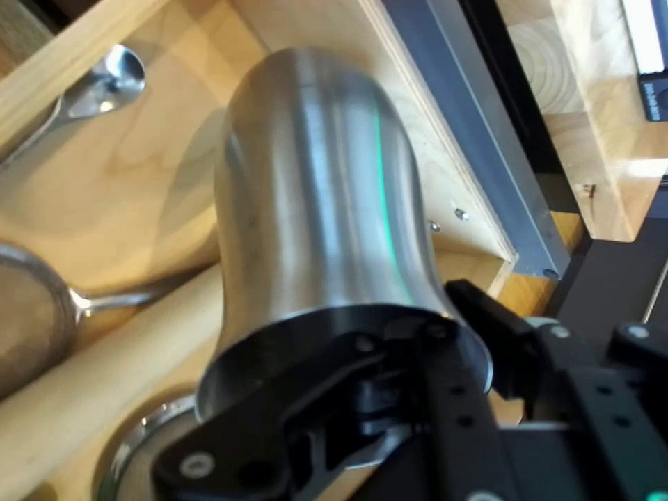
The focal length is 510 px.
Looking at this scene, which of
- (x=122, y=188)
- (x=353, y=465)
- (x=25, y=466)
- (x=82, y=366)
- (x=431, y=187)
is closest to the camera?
(x=353, y=465)

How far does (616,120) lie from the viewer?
0.308 meters

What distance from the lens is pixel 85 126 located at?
0.239m

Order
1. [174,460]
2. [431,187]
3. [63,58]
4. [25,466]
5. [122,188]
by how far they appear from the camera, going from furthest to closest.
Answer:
[431,187], [122,188], [25,466], [63,58], [174,460]

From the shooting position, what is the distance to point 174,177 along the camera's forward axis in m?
0.270

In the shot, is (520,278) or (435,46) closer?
(435,46)

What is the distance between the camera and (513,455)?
8.7cm

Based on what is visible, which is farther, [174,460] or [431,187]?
[431,187]

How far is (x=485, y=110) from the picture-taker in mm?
271

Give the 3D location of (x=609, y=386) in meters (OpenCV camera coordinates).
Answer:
(0.052, 0.026, 0.095)

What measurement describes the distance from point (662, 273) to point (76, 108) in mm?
1730

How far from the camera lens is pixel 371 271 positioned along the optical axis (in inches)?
5.46

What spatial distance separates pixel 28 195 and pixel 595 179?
12.41 inches

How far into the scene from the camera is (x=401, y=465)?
3.37 inches

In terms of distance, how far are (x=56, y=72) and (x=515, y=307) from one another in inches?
63.35

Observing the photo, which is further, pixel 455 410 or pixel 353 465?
pixel 353 465

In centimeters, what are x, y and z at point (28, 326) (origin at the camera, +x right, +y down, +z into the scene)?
(-13.6, 3.4, 23.3)

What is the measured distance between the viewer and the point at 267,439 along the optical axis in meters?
0.090

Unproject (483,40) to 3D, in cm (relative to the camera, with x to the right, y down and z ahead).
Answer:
(8.4, -11.7, 28.2)

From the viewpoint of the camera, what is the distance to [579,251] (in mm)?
1747

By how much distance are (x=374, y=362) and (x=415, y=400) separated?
16 mm

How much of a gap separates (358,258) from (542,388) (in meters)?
0.060

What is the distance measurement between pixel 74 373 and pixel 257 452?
0.178 metres
